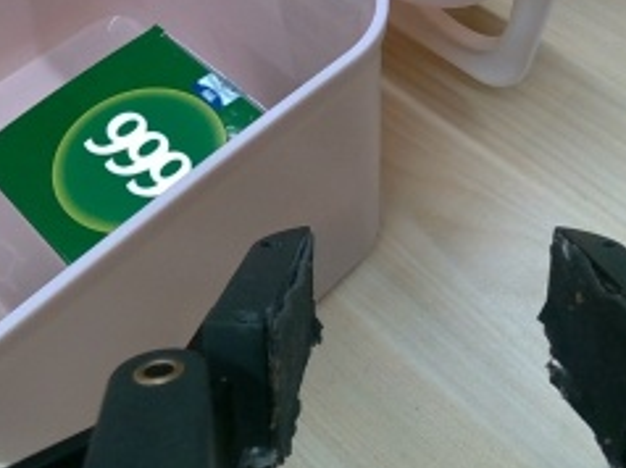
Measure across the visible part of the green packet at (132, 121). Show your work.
Physical size ≈ 7.4 cm
Edge pixels: (18, 209), (206, 66)
Apparent size = √((206 − 18)² + (209 − 66)²) = 236 px
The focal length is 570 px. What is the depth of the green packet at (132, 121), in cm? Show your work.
Distance from the camera = focal length × physical size / apparent size = 570 × 7.4 / 236 = 17.9 cm
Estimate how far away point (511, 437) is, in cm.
21.3
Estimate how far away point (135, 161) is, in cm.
17.6
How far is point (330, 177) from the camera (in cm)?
16.4
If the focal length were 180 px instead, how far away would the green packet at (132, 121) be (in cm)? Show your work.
Distance from the camera = focal length × physical size / apparent size = 180 × 7.4 / 236 = 5.6 cm
